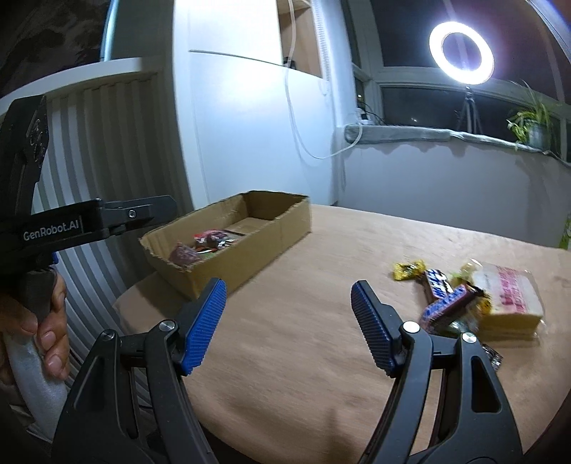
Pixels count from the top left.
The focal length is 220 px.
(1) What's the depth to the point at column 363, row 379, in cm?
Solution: 13.8 cm
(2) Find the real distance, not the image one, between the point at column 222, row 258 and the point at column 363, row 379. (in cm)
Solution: 18.7 cm
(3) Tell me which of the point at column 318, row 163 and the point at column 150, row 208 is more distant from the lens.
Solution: the point at column 318, row 163
